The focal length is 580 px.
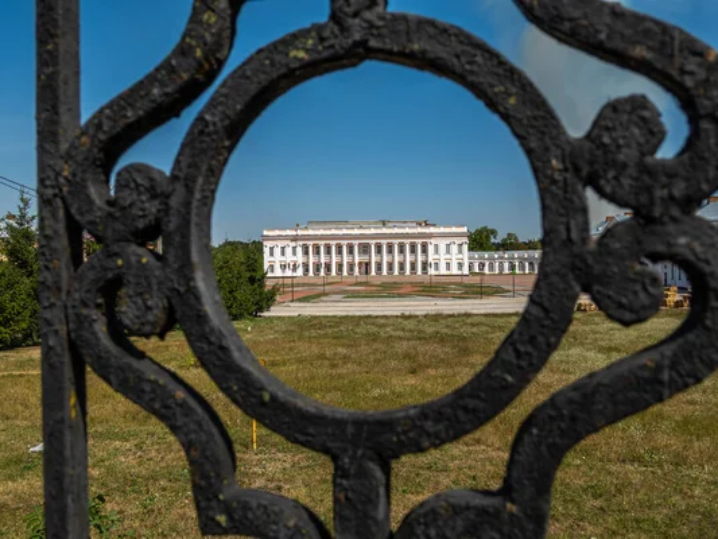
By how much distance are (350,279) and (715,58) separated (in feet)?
214

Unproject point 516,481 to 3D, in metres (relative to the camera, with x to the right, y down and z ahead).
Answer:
(0.29, 0.39, 1.07)

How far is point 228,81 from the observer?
118cm

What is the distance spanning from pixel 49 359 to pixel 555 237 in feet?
3.71

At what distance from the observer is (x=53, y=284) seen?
133 cm

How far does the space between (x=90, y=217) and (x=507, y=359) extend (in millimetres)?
922

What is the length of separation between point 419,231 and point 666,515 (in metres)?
71.8

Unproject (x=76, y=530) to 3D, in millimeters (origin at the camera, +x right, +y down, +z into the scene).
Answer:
(-647, 597, 1344)

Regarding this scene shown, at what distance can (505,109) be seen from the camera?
107 cm

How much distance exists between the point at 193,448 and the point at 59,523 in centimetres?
41

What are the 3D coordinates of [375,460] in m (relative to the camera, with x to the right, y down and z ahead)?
(0.03, 0.38, 1.14)

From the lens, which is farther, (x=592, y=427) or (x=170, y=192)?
(x=170, y=192)

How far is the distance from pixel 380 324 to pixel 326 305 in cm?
946

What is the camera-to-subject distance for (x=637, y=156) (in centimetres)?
99

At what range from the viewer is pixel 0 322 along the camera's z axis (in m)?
15.1

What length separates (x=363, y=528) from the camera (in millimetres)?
1156

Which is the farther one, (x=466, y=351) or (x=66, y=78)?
(x=466, y=351)

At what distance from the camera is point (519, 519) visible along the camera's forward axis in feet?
3.51

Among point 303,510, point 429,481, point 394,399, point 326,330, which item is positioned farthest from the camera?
point 326,330

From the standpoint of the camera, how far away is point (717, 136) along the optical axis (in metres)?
0.96

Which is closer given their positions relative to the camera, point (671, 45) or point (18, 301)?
point (671, 45)

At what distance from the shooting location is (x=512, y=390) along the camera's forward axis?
3.49 ft

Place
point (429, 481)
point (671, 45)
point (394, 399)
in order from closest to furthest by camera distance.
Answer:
point (671, 45), point (429, 481), point (394, 399)
